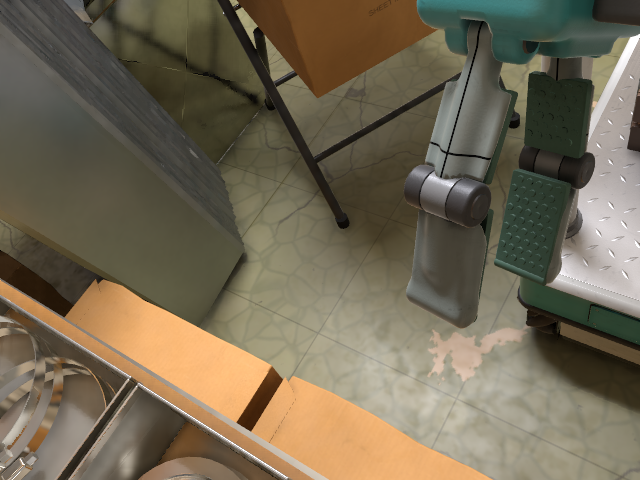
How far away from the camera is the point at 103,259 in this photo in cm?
104.8

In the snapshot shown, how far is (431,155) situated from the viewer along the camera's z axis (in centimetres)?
20.6

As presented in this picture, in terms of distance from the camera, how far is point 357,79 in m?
1.637

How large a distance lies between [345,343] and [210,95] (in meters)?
0.705

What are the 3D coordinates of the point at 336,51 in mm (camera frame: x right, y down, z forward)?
(25, -282, 910)

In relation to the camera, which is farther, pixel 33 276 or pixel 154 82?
pixel 154 82

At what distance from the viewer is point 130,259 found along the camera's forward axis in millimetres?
1100

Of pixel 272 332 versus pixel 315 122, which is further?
pixel 315 122

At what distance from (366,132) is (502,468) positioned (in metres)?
0.717

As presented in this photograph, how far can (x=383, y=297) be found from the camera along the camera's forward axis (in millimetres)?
1245

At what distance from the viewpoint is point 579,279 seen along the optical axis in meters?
0.897

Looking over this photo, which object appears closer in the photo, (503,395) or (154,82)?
(503,395)

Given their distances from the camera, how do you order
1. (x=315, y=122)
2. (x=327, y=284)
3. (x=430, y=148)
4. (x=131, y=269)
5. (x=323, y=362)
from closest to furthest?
(x=430, y=148), (x=131, y=269), (x=323, y=362), (x=327, y=284), (x=315, y=122)

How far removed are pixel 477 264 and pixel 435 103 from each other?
1.368 meters

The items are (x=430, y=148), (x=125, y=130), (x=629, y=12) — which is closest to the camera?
(x=629, y=12)

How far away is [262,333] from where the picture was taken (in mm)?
1275

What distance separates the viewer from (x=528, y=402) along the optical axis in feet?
3.454

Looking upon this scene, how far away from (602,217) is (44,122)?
84.8 cm

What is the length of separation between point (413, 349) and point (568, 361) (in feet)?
0.901

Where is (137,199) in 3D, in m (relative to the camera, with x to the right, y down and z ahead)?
(-0.320, -0.071, 1.069)

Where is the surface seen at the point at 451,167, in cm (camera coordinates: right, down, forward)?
(4.2, -2.3, 19.5)

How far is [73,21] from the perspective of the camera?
1.049 meters

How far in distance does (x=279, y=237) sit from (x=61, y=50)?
62.5cm
